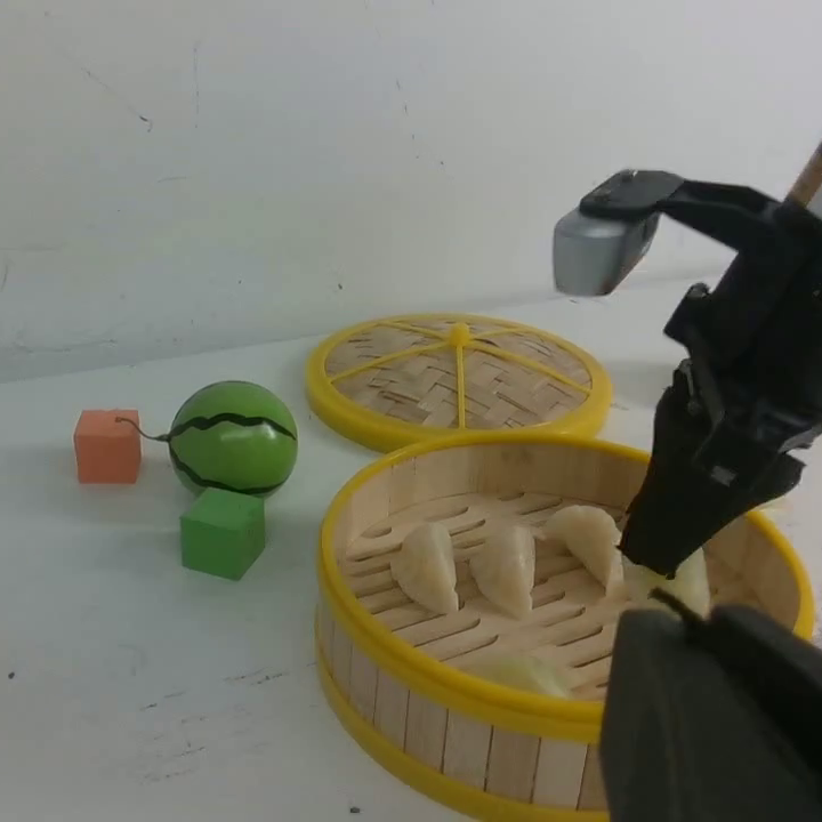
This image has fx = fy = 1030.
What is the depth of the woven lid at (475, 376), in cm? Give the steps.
Real span: about 20.3 cm
Edges: (308, 389), (602, 367)
Span in pixels = sqrt((602 - 308)^2 + (389 - 367)^2) = 295 px
Depth = focal length * real span / span in pixels = 1030 * 20.3 / 295 = 70.9 cm
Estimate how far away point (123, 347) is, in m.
0.774
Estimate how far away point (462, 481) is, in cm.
56.6
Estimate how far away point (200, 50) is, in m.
0.685
